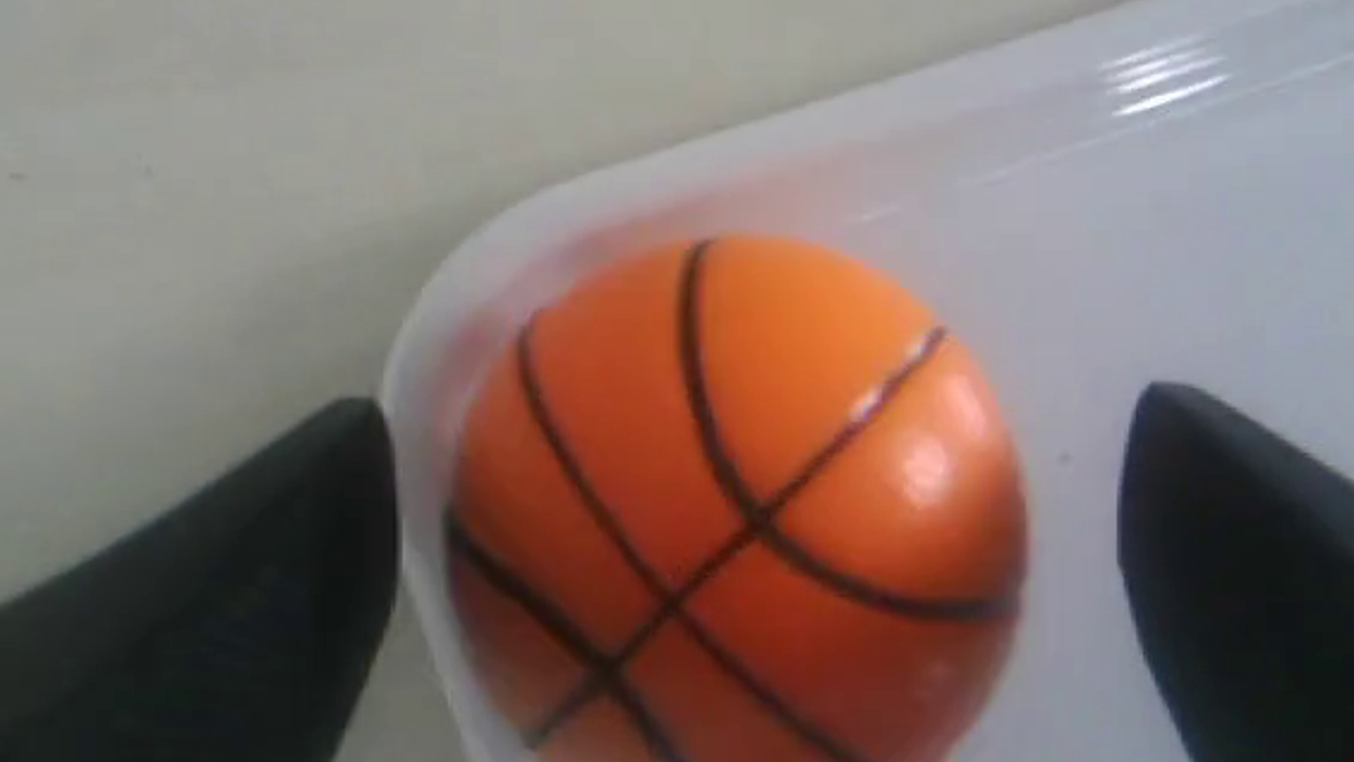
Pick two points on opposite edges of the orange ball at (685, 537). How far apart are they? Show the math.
Actual span ≈ 5.2 cm
Edge pixels: (449, 537), (1024, 537)
Span in the image = 1024 − 449 = 575 px
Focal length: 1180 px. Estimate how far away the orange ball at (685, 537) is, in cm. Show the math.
Depth = focal length × actual span ÷ span in the image = 1180 × 5.2 ÷ 575 = 10.7 cm
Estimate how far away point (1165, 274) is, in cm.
16.2
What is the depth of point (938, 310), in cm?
15.6
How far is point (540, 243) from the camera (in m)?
0.142
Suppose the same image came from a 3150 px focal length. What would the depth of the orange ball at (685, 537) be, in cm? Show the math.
Depth = focal length × actual span ÷ span in the image = 3150 × 5.2 ÷ 575 = 28.5 cm
